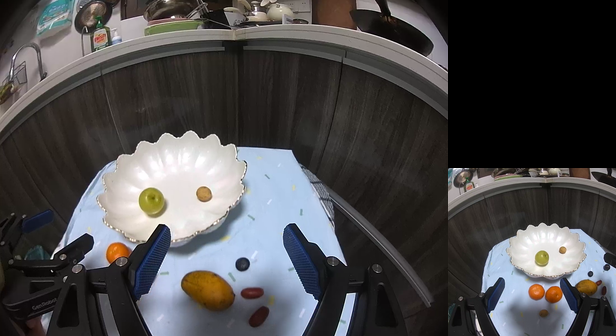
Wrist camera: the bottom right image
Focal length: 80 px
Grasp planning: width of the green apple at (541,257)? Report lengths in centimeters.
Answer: Approximately 4.7cm.
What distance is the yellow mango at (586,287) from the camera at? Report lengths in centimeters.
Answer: The camera is 18.0cm from the yellow mango at (586,287).
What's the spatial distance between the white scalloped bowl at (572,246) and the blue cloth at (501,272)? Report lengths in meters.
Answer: Close to 0.298m.
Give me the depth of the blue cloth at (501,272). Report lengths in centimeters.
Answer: I'd say 28.2cm.
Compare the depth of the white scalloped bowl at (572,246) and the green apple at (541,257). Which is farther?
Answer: It's the white scalloped bowl.
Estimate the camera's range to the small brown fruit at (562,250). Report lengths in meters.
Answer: About 0.304m.
